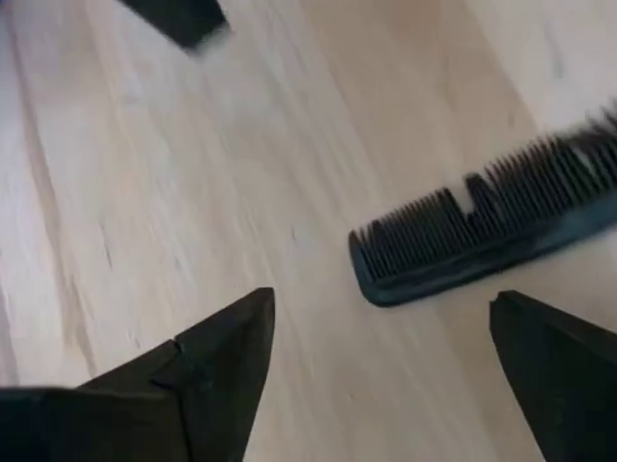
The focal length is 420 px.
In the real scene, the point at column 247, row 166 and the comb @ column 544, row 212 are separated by 100 mm, point to point.
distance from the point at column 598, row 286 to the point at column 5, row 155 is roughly 262 mm
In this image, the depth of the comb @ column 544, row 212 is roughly 108 mm.
